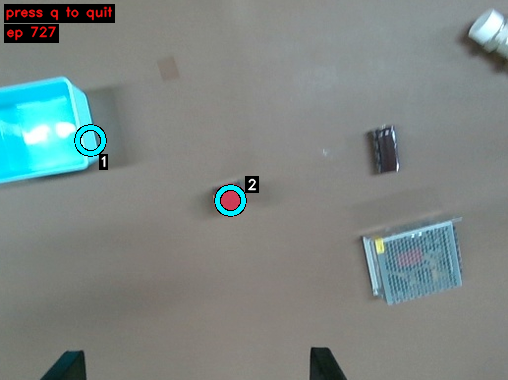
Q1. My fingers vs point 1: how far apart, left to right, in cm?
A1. 16.8cm to the left

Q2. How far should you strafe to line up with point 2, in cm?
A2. 1.8cm to the right

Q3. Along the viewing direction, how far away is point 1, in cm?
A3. 50.4cm

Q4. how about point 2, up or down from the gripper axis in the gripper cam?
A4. up

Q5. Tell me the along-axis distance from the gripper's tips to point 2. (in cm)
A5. 32.1cm

